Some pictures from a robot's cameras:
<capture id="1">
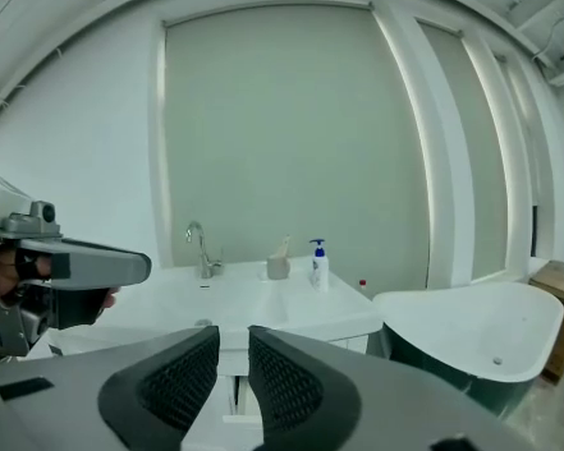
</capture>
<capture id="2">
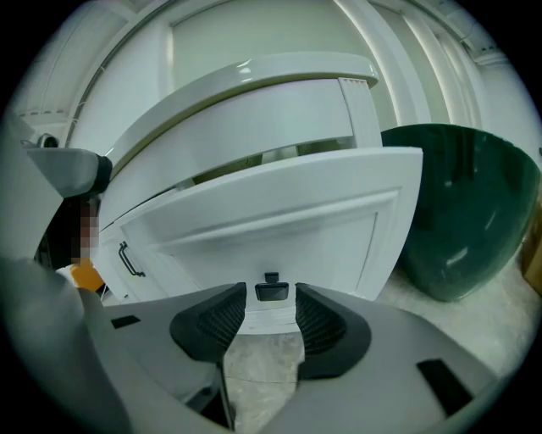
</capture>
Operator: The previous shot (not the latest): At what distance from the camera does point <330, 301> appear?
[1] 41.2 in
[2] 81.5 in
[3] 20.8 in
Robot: 3
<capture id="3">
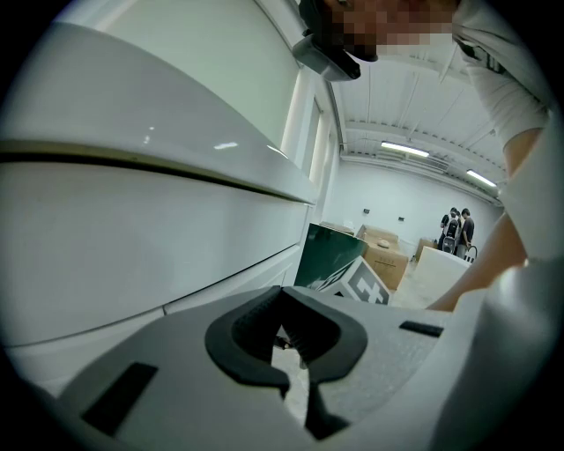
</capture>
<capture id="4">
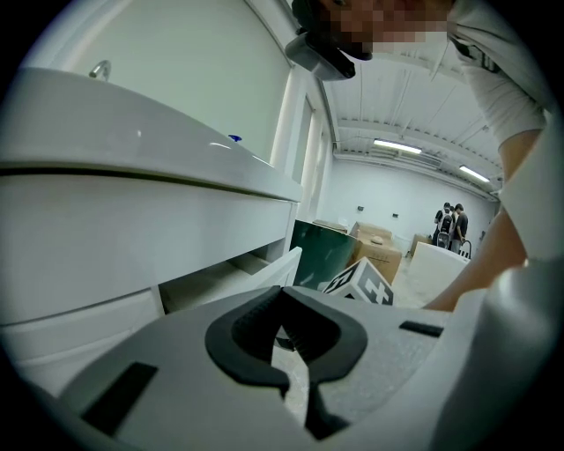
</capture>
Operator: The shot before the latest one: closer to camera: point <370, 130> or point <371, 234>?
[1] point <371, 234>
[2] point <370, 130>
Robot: 1
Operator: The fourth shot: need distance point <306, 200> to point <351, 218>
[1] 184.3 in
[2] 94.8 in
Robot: 2
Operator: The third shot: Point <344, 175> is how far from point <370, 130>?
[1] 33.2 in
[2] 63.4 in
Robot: 2
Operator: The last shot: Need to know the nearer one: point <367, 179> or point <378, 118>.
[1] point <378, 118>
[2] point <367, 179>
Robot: 1
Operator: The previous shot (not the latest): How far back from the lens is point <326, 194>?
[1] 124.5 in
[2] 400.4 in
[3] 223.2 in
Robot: 1
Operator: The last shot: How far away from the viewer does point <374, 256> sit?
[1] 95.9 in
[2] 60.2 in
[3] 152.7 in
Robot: 2
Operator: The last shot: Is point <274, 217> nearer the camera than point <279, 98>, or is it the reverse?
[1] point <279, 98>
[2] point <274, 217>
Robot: 2
